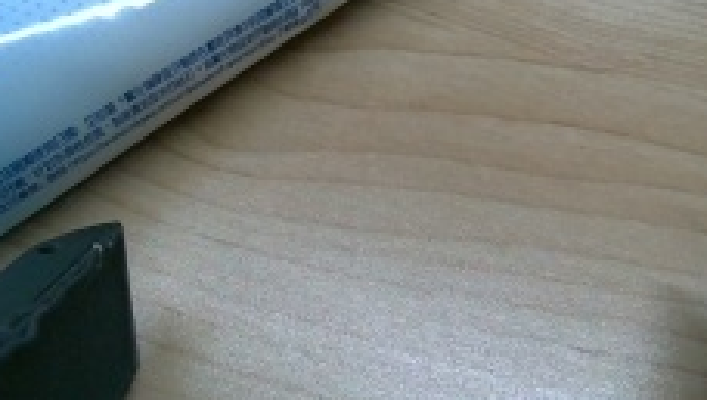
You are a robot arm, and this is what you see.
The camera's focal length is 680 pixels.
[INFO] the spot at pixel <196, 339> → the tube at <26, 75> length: 4.6 cm
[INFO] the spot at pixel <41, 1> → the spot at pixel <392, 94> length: 5.9 cm
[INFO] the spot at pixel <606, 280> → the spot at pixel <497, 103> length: 3.7 cm
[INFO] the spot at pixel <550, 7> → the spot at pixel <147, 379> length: 10.1 cm
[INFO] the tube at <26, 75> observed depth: 9.6 cm
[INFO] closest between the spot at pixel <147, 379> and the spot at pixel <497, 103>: The spot at pixel <147, 379>
